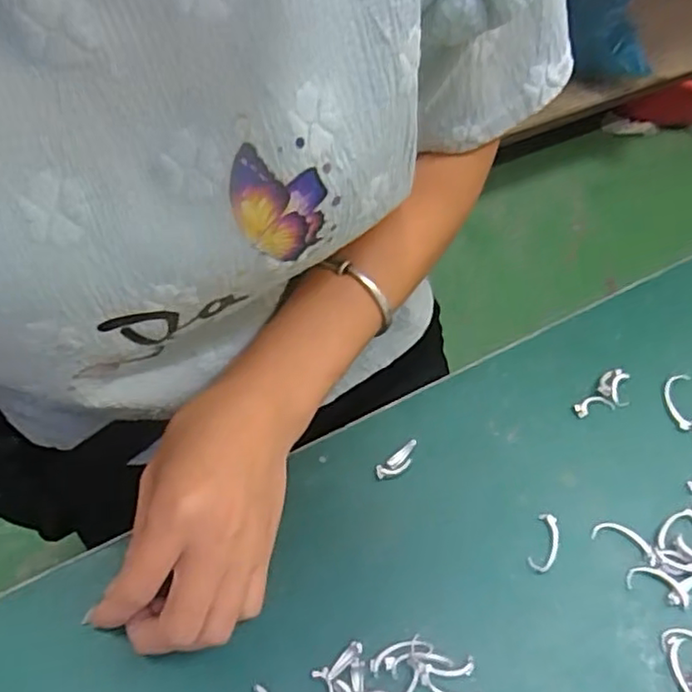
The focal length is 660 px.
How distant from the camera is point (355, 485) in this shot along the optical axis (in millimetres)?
345

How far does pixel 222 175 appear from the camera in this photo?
0.236m

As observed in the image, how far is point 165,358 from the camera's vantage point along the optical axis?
0.335m

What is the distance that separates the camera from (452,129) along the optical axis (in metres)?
0.354

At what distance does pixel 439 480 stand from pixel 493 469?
0.030 metres

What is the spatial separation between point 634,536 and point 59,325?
294 millimetres

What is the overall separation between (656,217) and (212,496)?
1452 millimetres

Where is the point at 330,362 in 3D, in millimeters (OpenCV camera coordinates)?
(-8, 9, 350)

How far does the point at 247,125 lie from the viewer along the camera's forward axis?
23.0cm

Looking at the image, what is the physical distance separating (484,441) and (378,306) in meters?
0.095

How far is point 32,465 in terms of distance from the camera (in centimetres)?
48.3

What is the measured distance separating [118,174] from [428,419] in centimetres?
21.4

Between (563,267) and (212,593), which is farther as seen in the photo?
(563,267)

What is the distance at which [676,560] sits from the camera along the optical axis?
335mm

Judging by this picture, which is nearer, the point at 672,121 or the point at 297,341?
the point at 297,341

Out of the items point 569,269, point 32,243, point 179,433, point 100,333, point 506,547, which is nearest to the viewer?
point 32,243

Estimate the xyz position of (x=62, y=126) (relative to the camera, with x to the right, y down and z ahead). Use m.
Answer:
(-0.093, -0.072, 0.214)

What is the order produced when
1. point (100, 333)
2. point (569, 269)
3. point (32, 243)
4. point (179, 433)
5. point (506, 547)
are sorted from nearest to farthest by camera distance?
point (32, 243) → point (100, 333) → point (179, 433) → point (506, 547) → point (569, 269)

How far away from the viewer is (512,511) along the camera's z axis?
0.342 m

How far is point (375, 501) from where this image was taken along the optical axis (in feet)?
1.120

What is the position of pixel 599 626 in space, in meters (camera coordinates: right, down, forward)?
(0.125, 0.138, 0.322)

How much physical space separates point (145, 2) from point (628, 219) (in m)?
1.465

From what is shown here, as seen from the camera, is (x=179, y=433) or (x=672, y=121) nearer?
(x=179, y=433)
